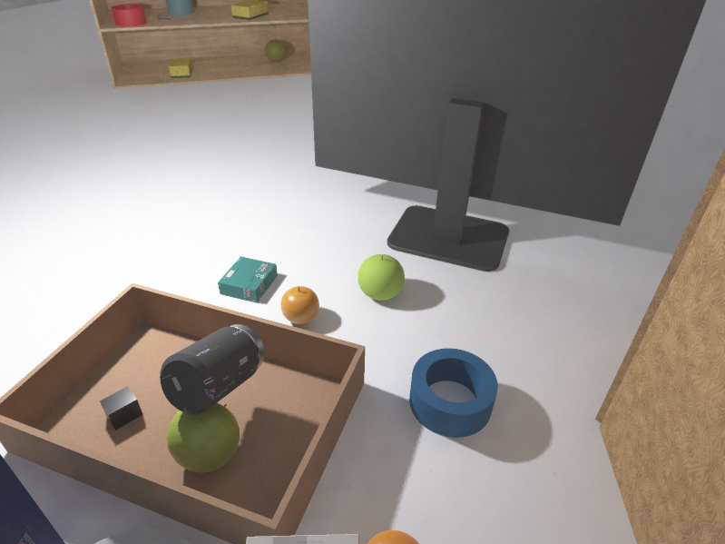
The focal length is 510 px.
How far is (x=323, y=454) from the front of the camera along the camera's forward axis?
0.607 m

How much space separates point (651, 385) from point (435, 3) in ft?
2.039

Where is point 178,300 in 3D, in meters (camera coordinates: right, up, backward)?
(-0.273, -0.042, -0.761)

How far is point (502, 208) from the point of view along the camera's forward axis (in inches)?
44.45

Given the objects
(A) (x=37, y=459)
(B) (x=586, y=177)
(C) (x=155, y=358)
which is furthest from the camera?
(B) (x=586, y=177)

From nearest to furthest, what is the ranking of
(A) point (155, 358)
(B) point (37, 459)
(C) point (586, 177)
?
(B) point (37, 459) < (A) point (155, 358) < (C) point (586, 177)

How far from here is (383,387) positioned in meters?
0.730

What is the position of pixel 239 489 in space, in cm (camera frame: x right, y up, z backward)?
(-14.5, -25.5, -60.3)

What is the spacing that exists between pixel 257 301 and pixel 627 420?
0.569m

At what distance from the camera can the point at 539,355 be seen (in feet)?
2.571

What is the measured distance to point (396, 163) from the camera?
977 mm

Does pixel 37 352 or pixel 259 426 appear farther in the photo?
pixel 37 352

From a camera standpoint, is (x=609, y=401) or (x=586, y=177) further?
(x=586, y=177)

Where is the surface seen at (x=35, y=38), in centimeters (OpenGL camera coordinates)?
(-139.1, 99.2, -218.4)

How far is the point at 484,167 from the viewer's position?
3.008ft

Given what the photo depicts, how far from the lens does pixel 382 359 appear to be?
772 mm

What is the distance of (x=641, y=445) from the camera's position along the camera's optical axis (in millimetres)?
569

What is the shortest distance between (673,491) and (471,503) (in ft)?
0.685

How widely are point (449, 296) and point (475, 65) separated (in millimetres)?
380

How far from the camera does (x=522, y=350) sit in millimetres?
792

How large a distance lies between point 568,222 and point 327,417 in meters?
0.734

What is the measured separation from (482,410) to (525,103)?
19.52 inches
